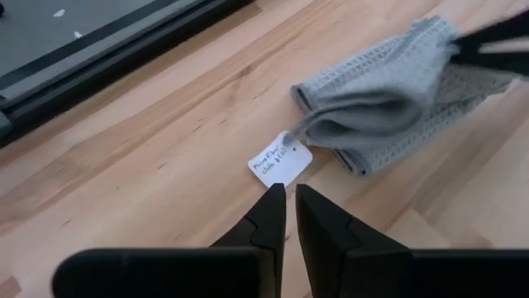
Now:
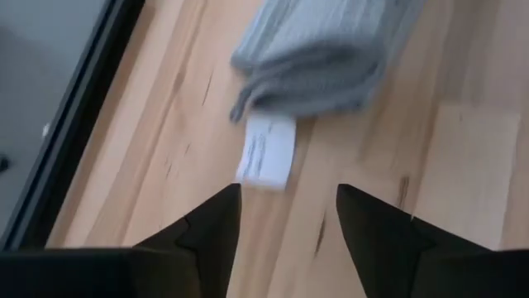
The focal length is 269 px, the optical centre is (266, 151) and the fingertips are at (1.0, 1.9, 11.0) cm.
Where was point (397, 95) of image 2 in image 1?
[387, 184]
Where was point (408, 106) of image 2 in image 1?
[389, 196]
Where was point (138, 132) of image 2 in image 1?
[190, 85]
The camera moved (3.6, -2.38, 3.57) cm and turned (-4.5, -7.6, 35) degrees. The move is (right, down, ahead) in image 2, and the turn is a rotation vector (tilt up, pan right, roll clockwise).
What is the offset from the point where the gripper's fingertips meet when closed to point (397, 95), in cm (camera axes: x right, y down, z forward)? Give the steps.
Match in image 1: (387, 184)
Lens distortion: small
Corrected for the turn = (387, 184) rotated by (4.5, 7.6, -35) degrees = (422, 73)
Shift in x = 422 - 397 = 25 px
Pixels from centre = 422 - 266 = 156 px
Depth = (focal length · move right - pixels from centre · move ahead) / shift = (269 · 3.6 - 156 · 3.57) / 25 = (968.4 - 556.92) / 25 = 411.48 / 25 = 16.5 cm
Right of the camera = (x - centre x) · depth / focal length = (397 - 266) · 16.5 / 269 = 8.0 cm
Down from the camera = (y - centre y) · depth / focal length = (95 - 151) · 16.5 / 269 = -3.4 cm
Offset = (right, down, depth) - fingertips = (8.0, -3.4, 16.5) - (1.0, 1.9, 11.0) = (7.0, -5.3, 5.5) cm
Between the fingers? no
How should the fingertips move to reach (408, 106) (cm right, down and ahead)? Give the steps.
Match in image 1: (389, 196)
Lens distortion: small
Corrected for the turn = (389, 196) rotated by (4.5, 7.6, -35) degrees = (431, 83)
Shift in x = 431 - 408 = 23 px
Pixels from centre = 431 - 266 = 165 px
Depth = (focal length · move right - pixels from centre · move ahead) / shift = (269 · 3.6 - 165 · 3.57) / 23 = (968.4 - 589.05) / 23 = 379.35 / 23 = 16.5 cm
Right of the camera = (x - centre x) · depth / focal length = (408 - 266) · 16.5 / 269 = 8.7 cm
Down from the camera = (y - centre y) · depth / focal length = (106 - 151) · 16.5 / 269 = -2.8 cm
Offset = (right, down, depth) - fingertips = (8.7, -2.8, 16.5) - (1.0, 1.9, 11.0) = (7.7, -4.7, 5.5) cm
Between the fingers? no
